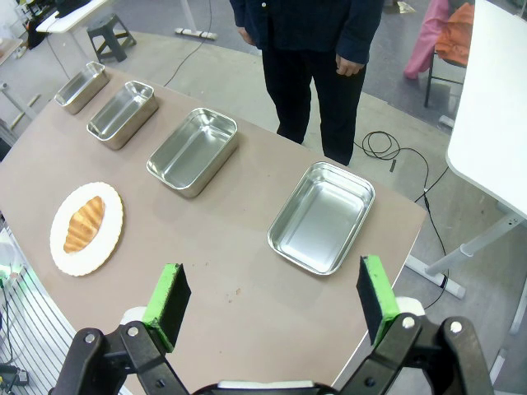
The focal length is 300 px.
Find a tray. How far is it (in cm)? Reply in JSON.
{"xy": [321, 217], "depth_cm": 53.2}
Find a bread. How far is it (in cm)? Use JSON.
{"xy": [86, 222], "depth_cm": 55.5}
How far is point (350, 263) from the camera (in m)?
0.489
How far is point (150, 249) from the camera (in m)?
0.551
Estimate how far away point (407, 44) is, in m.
1.976
